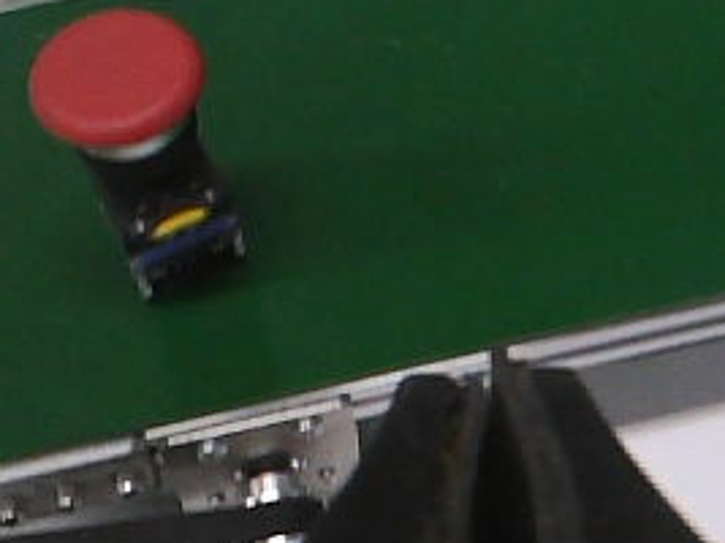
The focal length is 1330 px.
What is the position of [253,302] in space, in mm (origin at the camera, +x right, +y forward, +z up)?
(-28, 356, -8)

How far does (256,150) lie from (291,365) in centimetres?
6.9

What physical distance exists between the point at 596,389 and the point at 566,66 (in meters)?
0.100

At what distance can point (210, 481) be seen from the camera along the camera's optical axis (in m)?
0.361

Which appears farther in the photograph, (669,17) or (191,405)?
(669,17)

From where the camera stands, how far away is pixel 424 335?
13.68 inches

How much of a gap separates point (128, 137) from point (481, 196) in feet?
0.366

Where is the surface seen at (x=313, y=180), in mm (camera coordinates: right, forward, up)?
(-14, 374, 25)

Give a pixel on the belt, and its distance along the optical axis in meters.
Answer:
(506, 134), 0.376 meters

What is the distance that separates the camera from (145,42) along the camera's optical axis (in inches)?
11.81

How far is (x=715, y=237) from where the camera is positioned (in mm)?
353

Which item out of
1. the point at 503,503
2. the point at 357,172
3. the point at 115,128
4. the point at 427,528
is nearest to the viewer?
the point at 427,528

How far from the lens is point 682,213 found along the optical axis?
1.174 ft

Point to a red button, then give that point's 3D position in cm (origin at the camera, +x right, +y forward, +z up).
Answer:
(134, 139), at (-5.0, 29.5, 2.9)

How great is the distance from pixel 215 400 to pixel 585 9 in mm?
161

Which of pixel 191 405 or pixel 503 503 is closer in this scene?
pixel 503 503

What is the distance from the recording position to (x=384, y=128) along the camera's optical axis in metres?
0.381

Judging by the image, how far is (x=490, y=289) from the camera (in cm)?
35.2

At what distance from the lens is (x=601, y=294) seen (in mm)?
348
